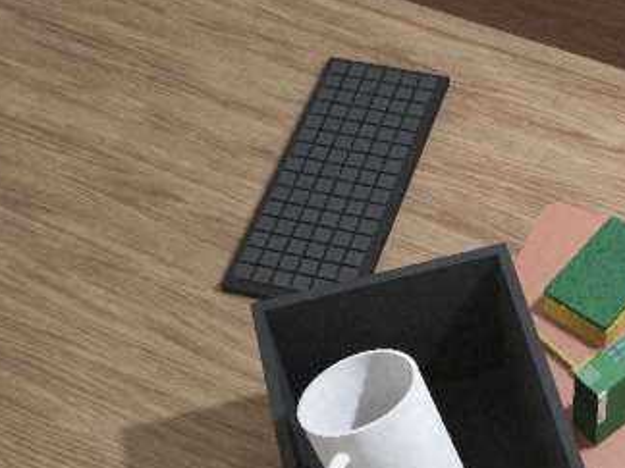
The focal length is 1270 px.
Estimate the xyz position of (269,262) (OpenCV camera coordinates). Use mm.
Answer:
(-39, 27, 1185)

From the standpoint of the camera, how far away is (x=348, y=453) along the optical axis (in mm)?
820

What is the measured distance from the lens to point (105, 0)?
146.7 centimetres

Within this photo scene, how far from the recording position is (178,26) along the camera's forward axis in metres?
1.43

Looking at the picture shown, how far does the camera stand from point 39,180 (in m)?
1.31

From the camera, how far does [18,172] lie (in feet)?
4.35

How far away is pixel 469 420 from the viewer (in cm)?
106.5

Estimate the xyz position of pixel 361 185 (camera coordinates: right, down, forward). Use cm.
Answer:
(4.7, -4.6, 122.5)

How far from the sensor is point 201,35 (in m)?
1.41

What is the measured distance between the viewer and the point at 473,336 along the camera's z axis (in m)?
1.04
